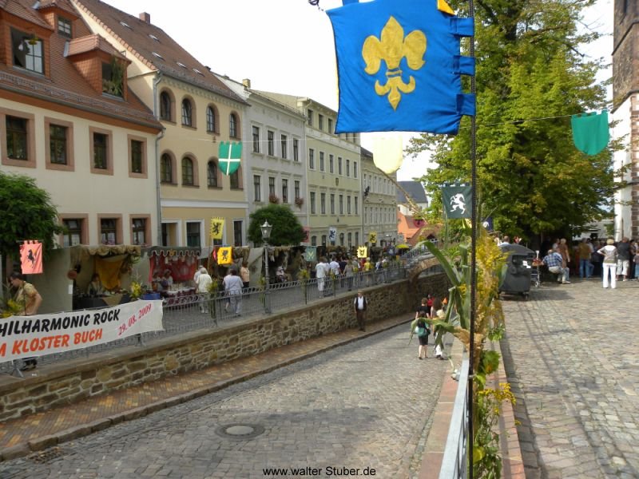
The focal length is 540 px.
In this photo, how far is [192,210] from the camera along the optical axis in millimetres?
26125

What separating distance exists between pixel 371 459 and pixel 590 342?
5919mm

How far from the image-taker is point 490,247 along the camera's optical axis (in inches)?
243

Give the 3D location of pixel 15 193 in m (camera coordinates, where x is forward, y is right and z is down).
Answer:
(14.20, -7.95, -1.20)

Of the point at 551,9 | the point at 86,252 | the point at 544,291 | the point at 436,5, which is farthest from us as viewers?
the point at 551,9

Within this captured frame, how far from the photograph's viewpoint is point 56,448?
760 centimetres

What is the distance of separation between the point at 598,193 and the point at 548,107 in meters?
5.14

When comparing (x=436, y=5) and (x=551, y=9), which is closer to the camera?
(x=436, y=5)

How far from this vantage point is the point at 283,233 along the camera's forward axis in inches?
1113

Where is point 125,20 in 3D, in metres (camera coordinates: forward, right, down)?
(28.11, -10.07, -11.36)

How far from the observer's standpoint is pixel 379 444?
7.14 metres

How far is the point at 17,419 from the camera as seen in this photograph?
8.24m

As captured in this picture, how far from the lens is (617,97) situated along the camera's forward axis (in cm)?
2650

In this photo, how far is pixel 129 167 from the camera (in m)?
22.1

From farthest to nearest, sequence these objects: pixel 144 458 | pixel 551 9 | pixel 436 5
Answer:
pixel 551 9, pixel 144 458, pixel 436 5

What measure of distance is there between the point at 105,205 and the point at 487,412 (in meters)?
18.6

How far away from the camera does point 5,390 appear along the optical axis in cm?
808

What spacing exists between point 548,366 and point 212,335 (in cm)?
722

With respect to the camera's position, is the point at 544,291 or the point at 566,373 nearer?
the point at 566,373

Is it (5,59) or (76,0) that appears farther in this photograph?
(76,0)

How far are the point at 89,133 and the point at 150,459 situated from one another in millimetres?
16419

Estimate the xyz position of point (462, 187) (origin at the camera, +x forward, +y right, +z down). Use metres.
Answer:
(13.76, 3.63, -1.33)

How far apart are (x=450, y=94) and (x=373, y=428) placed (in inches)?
192
